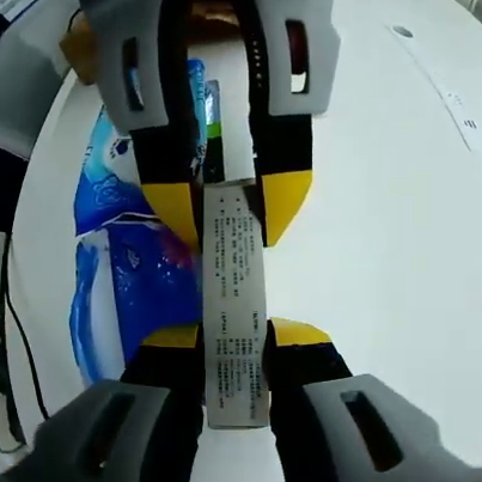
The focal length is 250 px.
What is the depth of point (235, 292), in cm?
11.2
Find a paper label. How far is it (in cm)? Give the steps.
Location: (231, 260)
Edges: (204, 306), (265, 304)
Apparent size = √((265 − 204)² + (306 − 304)²) = 61 px
Actual size ≈ 2.8 cm
Distance from the camera = focal length × actual size / apparent size = 250 × 2.8 / 61 = 11.5 cm
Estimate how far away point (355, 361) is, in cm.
14.6
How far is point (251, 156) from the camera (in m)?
0.217
